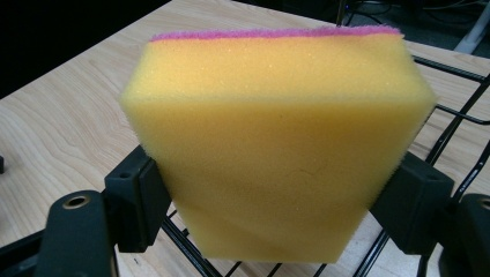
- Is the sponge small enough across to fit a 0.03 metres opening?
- no
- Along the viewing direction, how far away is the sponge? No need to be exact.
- The depth is 0.06 metres.
